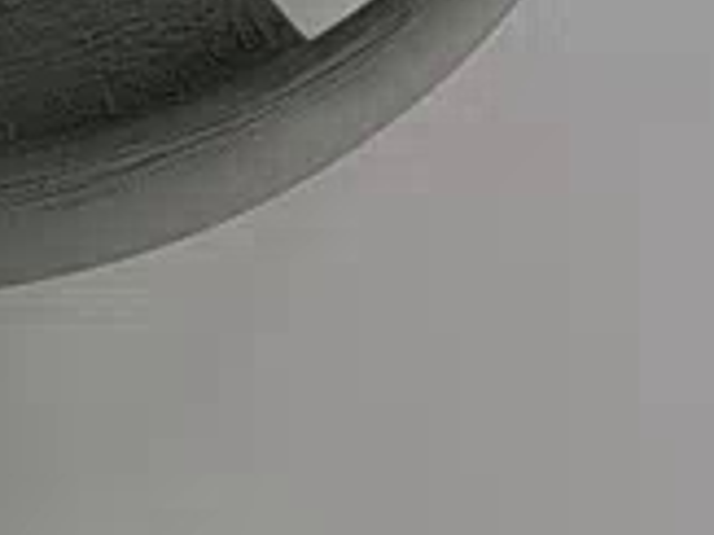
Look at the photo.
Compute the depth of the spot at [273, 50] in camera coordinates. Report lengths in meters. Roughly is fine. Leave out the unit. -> 0.15
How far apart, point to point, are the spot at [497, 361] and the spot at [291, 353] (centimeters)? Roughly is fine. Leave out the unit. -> 5
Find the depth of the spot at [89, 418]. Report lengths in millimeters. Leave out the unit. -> 237
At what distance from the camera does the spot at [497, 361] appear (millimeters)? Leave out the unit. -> 257
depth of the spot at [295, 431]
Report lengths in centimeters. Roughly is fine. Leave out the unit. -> 25
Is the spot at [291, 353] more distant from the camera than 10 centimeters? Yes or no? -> Yes.
